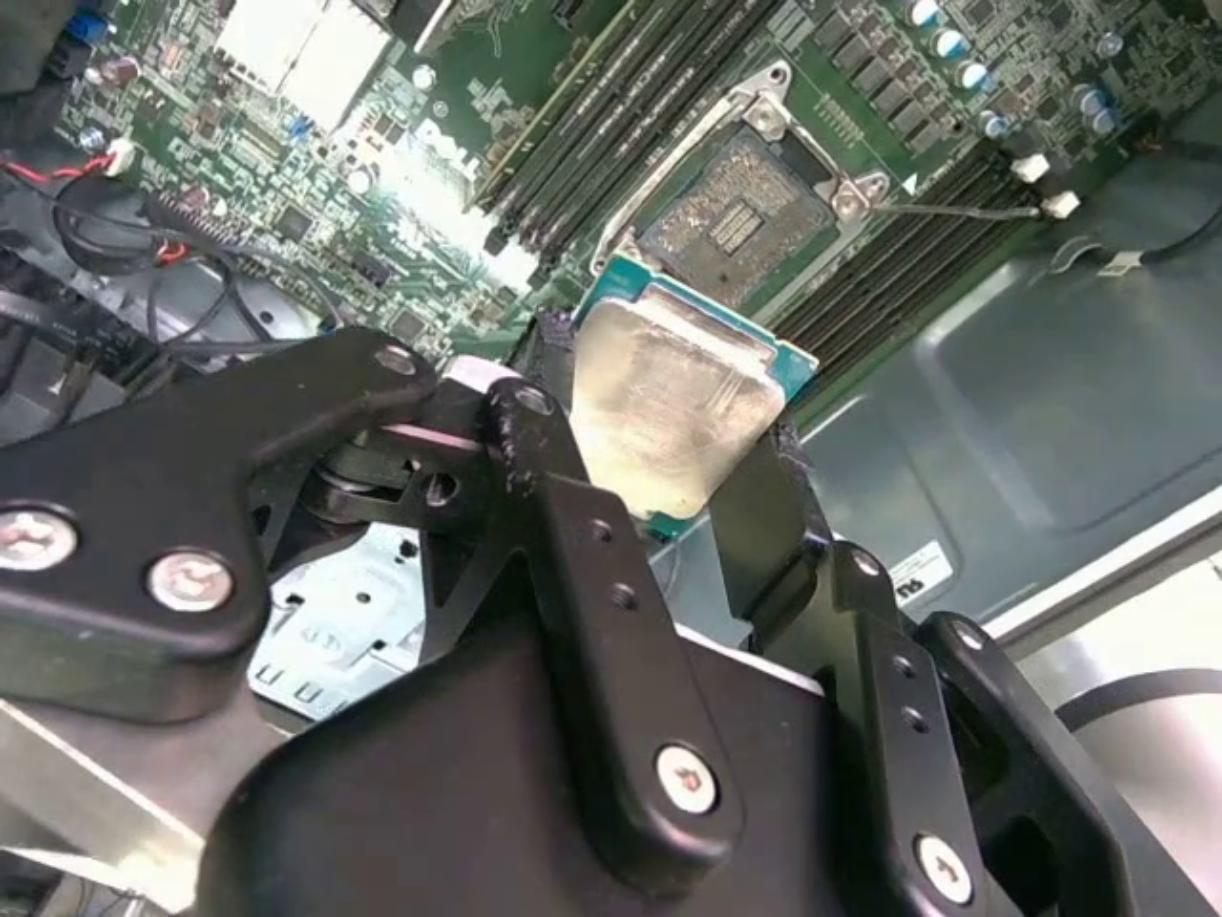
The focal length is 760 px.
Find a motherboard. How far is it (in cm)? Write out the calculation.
Position in the image: (451, 163)
Endpoints: (146, 189), (1093, 189)
Size in pixels = 1093 - 146 = 947 px
Real size ≈ 36.1 cm
Depth = focal length · real size / size in pixels = 760 · 36.1 / 947 = 29.0 cm
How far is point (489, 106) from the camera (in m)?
0.270
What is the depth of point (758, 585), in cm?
13.1
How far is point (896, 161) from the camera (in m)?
0.278
